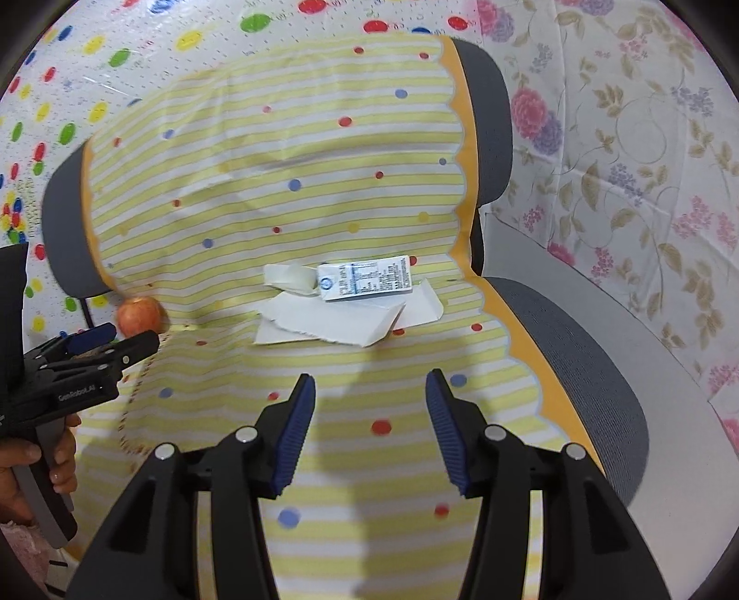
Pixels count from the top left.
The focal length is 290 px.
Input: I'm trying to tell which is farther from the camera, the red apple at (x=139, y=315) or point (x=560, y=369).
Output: the red apple at (x=139, y=315)
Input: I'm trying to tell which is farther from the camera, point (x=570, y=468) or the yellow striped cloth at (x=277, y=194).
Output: the yellow striped cloth at (x=277, y=194)
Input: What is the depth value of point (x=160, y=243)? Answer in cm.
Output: 29.2cm
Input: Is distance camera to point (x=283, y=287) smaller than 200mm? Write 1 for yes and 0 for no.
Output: 0
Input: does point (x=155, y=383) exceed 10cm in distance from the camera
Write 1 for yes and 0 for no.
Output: 1
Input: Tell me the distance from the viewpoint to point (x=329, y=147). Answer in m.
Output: 0.282m
